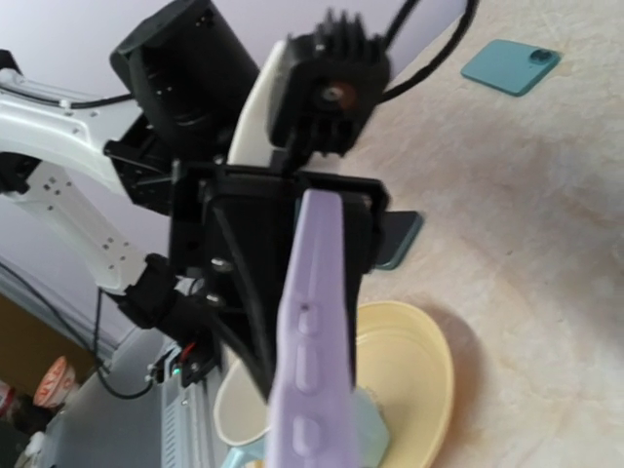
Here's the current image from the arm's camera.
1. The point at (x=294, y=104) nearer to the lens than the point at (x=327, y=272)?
nope
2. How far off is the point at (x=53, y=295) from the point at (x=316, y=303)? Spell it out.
thirty-six inches
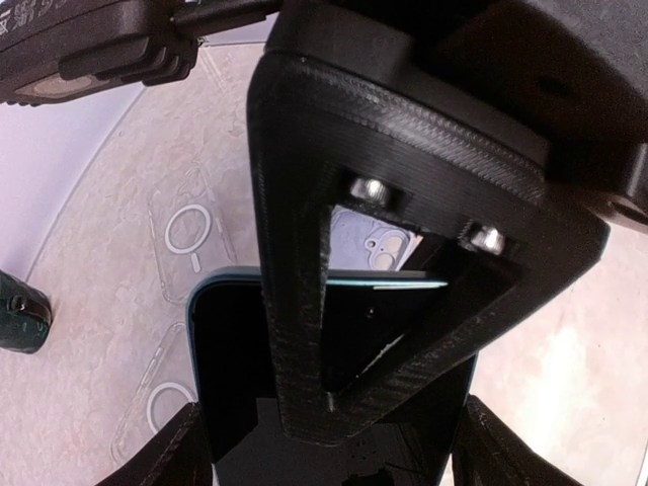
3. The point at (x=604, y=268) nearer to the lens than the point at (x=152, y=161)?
yep
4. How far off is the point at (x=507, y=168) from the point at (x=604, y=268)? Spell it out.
eleven inches
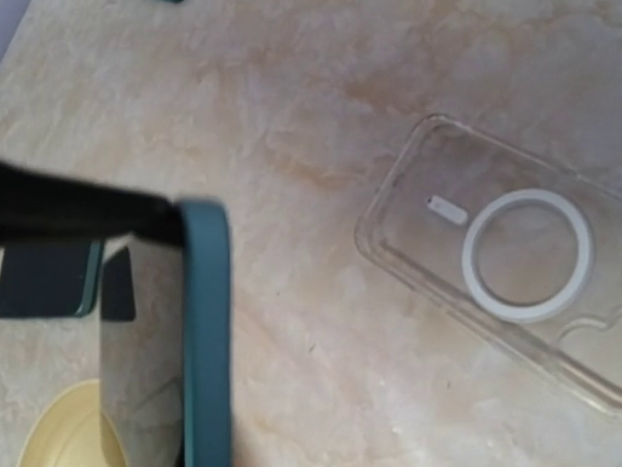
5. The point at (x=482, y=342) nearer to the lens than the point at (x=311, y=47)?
yep
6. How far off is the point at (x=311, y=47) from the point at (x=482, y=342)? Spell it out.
eight inches
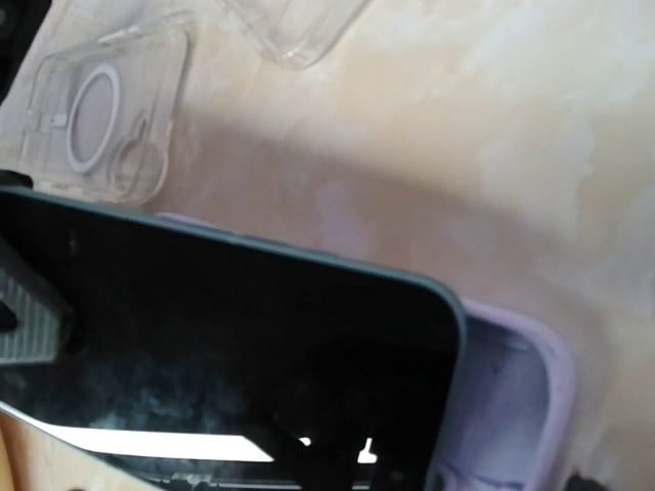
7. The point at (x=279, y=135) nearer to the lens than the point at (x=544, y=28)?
nope
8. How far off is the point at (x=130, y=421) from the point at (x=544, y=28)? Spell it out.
six inches
